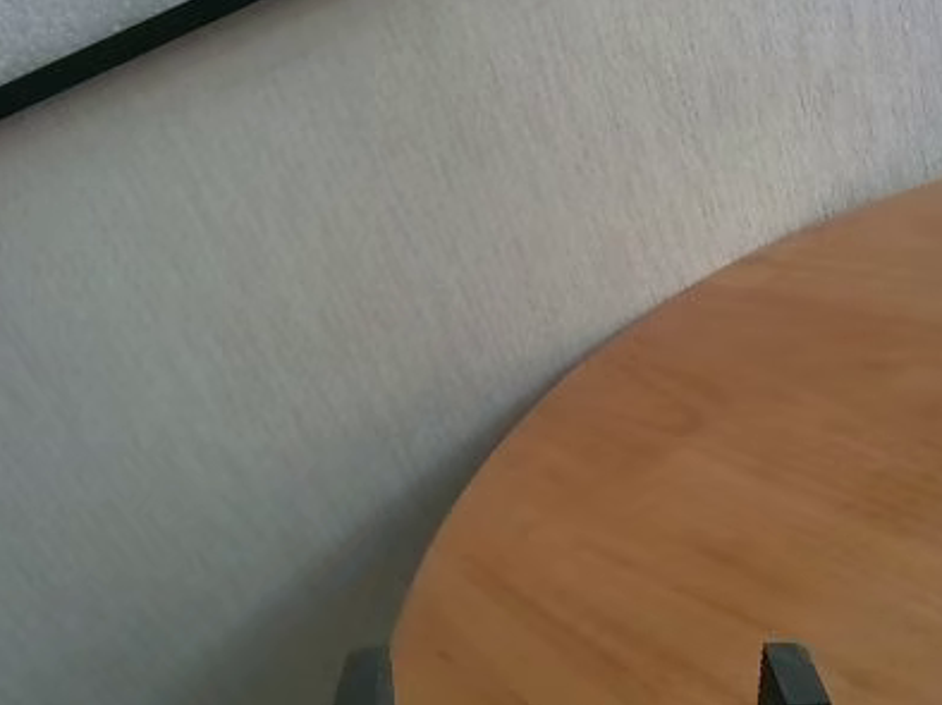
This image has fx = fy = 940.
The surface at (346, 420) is 0.032 meters above the tabletop.
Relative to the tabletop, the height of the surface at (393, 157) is 0.148 meters.
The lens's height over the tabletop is 0.256 meters.
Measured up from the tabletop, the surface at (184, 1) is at 0.252 meters.
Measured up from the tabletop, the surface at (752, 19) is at 0.127 meters.
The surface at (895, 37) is 0.079 meters above the tabletop.
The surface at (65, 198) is 0.199 meters above the tabletop.
